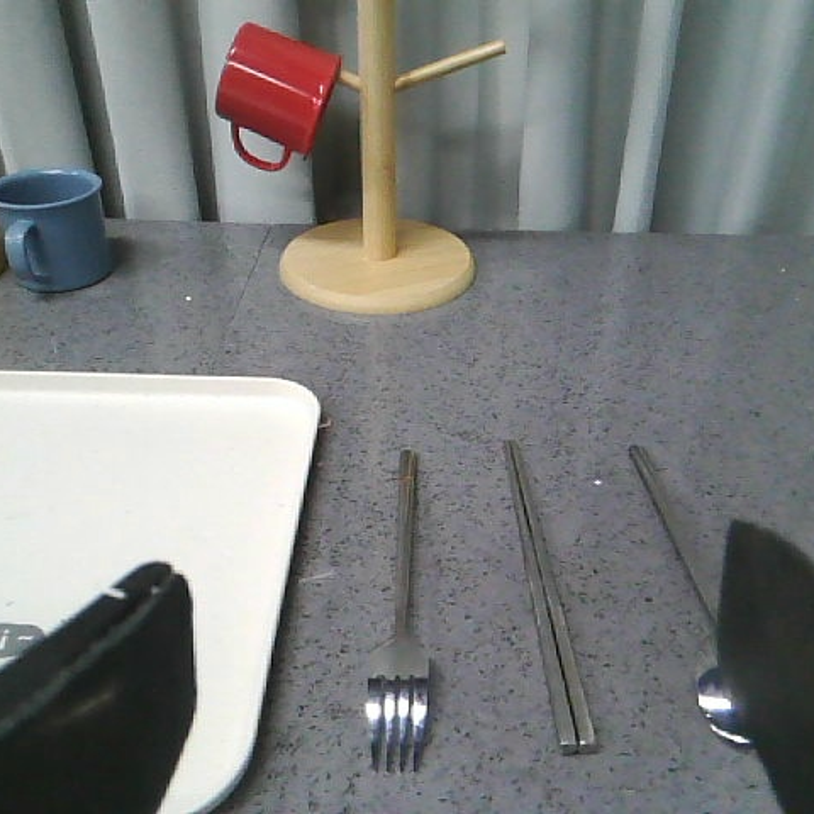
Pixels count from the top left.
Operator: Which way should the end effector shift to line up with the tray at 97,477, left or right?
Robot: left
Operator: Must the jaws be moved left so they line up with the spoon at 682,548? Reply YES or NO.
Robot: NO.
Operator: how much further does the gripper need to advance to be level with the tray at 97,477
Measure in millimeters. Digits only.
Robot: 288
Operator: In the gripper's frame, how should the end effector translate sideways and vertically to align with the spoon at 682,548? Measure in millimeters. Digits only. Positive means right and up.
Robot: (109, -143)
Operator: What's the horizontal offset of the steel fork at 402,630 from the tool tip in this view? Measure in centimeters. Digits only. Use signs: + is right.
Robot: -2
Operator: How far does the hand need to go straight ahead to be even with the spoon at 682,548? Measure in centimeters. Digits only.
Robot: 25
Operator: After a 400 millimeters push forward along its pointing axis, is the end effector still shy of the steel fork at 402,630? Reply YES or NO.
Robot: NO.
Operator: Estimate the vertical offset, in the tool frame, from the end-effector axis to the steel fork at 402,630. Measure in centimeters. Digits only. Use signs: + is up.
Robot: -15
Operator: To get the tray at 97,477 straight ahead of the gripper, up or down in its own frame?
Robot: down
